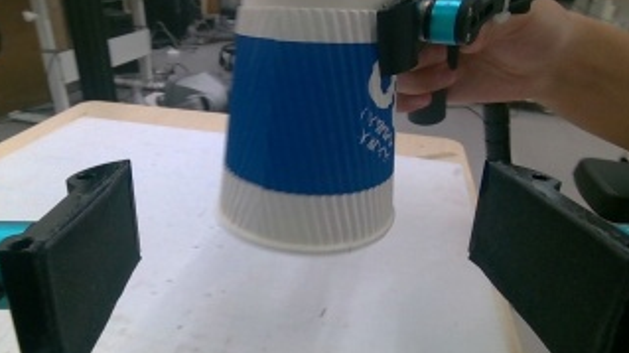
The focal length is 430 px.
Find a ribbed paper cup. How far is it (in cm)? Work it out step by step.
Position in the image: (308, 188)
Opposite edges: (229, 119), (391, 119)
Size in pixels = 391 − 229 = 162 px
Real size ≈ 5.8 cm
Depth = focal length × real size / size in pixels = 430 × 5.8 / 162 = 15.4 cm
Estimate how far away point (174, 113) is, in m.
0.62
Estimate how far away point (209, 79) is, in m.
2.10
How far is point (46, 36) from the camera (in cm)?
198.8
